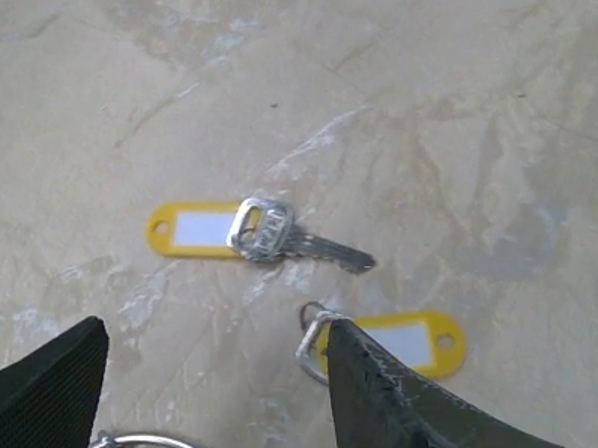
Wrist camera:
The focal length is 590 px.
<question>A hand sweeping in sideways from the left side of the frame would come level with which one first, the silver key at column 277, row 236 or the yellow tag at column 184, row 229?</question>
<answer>The yellow tag</answer>
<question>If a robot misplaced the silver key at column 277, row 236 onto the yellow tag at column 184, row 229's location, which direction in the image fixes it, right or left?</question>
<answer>Right</answer>
